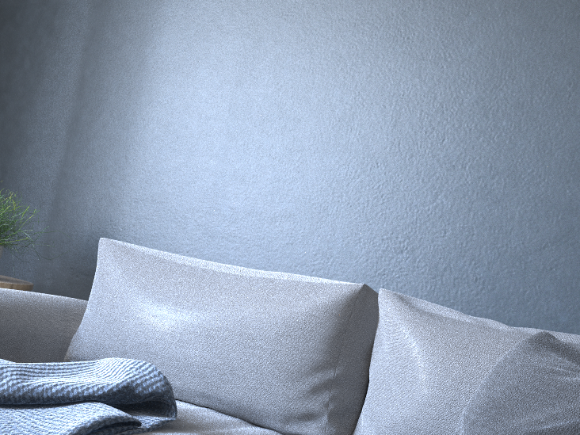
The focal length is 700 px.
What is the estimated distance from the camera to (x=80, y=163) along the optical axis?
2.57 m

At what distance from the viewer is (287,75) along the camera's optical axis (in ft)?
7.30

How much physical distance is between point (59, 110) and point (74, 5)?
0.43 meters

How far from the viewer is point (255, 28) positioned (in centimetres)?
232

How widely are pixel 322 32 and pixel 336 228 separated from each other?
24.5 inches

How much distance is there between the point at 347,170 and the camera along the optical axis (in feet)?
6.79

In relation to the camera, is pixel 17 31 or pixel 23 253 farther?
pixel 17 31

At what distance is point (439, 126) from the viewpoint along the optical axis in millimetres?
1968

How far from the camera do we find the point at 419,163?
1973 mm

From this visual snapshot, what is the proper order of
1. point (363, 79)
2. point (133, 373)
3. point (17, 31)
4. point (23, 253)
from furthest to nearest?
point (17, 31) > point (23, 253) > point (363, 79) > point (133, 373)

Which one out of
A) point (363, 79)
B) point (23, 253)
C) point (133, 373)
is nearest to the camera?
point (133, 373)

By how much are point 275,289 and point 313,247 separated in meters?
0.37

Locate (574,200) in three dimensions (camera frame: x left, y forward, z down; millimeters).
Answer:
(-712, 1771, -41)

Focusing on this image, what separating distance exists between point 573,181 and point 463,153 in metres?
0.29

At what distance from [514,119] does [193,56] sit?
43.7 inches

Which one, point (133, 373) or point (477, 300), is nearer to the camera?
point (133, 373)

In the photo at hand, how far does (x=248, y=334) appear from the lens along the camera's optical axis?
1681 millimetres

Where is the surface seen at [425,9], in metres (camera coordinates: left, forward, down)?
(-0.39, 2.05, -0.60)

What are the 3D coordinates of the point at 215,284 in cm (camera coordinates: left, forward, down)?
(19, 182, 17)

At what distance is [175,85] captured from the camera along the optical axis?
2.43 metres

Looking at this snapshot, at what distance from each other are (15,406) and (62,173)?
53.1 inches

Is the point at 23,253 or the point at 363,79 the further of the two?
the point at 23,253

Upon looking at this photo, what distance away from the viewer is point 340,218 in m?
2.06
